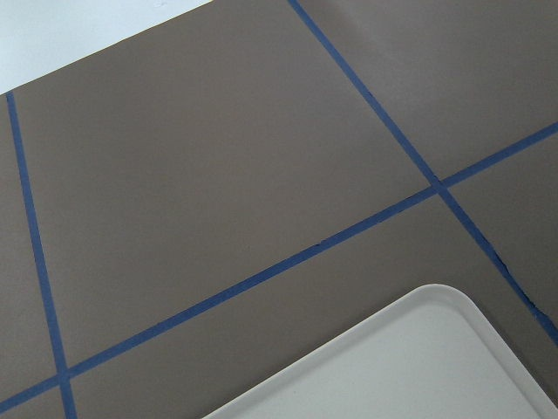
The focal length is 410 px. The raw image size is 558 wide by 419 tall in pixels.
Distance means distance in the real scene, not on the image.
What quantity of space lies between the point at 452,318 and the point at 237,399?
0.20 metres

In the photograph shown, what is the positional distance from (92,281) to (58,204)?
0.11 metres

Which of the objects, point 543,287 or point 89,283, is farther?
point 89,283

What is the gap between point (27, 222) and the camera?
0.45 m

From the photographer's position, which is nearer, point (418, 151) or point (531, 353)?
point (531, 353)

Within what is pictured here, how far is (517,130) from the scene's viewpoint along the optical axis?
41.9 cm

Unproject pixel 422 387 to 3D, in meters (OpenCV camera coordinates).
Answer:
(0.116, 0.142, 0.329)

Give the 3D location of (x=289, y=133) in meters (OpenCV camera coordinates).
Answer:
(0.011, -0.088, 0.456)

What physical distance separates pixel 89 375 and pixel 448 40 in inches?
20.77

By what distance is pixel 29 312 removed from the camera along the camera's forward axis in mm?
405

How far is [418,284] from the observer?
0.36m

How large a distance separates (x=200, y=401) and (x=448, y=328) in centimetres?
22.1

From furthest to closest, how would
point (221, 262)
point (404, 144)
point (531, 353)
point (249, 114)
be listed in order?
point (249, 114)
point (404, 144)
point (221, 262)
point (531, 353)

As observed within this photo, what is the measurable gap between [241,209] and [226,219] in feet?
0.06

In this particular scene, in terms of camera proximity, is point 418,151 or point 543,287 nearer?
point 543,287

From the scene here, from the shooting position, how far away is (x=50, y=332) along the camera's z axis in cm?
39.3

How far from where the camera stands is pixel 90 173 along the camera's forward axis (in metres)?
0.47

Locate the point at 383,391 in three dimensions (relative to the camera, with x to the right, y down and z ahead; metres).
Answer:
(0.085, 0.147, 0.332)

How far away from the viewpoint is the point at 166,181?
450 millimetres

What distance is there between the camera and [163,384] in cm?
35.8

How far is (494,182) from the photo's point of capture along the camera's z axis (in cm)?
39.8

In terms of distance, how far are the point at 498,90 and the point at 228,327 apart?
379 millimetres

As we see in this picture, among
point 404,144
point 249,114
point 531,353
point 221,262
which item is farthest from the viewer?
point 249,114
